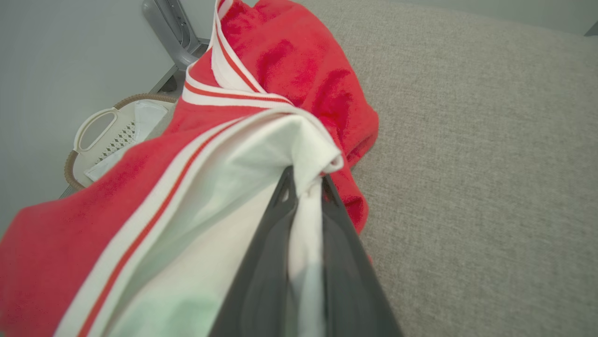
Q: The surface at (487, 161): less than 20 cm from camera? Yes or no?
A: yes
Q: What's the depth of the garment at (290, 66) in this frame?
A: 16.0 cm
Q: Find which of the surface at (63, 108) and the surface at (492, 292) lies farther from the camera.
A: the surface at (63, 108)
Q: What's the difference between how far the surface at (407, 85) is and how far the surface at (480, 216) is from the camera?
A: 6.3 cm
Q: Range to the surface at (516, 247)?
A: 11.4 cm
Q: How far does the camera sit from the surface at (430, 287)?
A: 11.1 cm
Q: What is the Euclidean distance between the surface at (63, 108) and the garment at (290, 66)?
A: 51.3 cm
